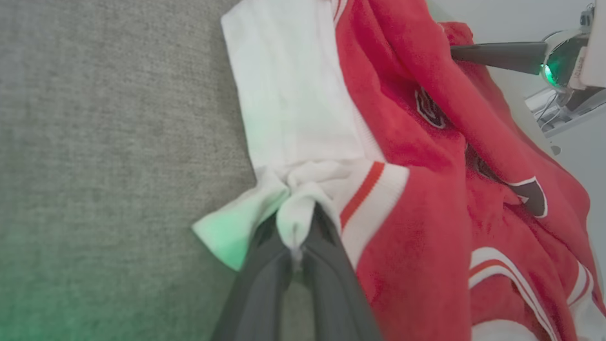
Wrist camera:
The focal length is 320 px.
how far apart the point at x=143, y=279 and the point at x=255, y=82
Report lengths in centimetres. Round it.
Approximately 6 centimetres
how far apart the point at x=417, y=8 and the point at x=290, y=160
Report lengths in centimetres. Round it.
Approximately 10 centimetres
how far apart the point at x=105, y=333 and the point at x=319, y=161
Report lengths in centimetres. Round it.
Approximately 7 centimetres
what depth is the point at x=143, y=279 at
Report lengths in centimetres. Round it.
Approximately 7 centimetres
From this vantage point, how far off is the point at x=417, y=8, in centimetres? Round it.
Approximately 14 centimetres
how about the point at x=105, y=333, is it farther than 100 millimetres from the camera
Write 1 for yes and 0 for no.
0
